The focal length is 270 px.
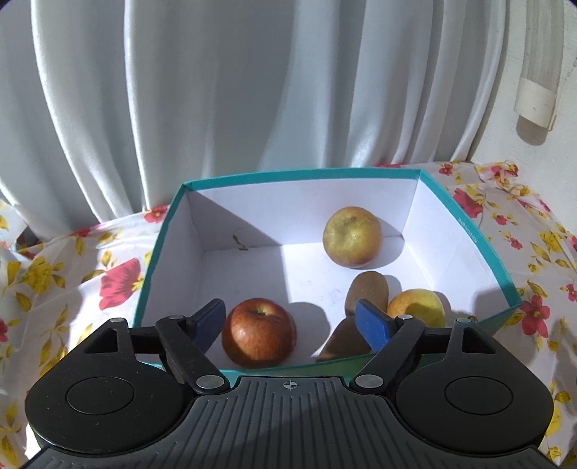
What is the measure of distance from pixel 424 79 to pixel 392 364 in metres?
0.502

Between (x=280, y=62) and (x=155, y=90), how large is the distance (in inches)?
7.03

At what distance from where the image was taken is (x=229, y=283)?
311mm

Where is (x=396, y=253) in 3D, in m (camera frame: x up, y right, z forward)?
(-0.019, 0.144, 0.340)

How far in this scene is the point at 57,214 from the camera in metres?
0.347

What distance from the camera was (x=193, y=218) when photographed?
31.1cm

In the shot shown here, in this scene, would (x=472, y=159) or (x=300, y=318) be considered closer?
(x=300, y=318)

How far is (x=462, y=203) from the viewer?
1.386ft

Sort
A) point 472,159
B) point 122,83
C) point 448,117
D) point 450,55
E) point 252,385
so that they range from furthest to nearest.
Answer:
point 472,159
point 448,117
point 450,55
point 122,83
point 252,385

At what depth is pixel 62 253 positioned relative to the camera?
0.327m

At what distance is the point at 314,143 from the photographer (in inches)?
17.19

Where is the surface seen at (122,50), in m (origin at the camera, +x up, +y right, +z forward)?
(0.240, -0.212, 0.231)

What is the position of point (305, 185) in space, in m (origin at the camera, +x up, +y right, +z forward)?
(0.059, 0.018, 0.298)

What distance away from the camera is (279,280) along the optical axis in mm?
313

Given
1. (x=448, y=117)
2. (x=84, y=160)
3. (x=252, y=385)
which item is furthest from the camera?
(x=448, y=117)

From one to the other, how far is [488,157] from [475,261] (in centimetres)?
49.7

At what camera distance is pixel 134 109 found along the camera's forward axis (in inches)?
10.77

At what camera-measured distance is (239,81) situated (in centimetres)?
32.7

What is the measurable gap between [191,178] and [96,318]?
0.818ft

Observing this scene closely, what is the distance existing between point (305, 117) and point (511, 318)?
422 mm

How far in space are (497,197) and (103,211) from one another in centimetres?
75.5

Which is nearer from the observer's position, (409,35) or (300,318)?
(300,318)

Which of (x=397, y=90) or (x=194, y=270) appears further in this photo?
(x=397, y=90)
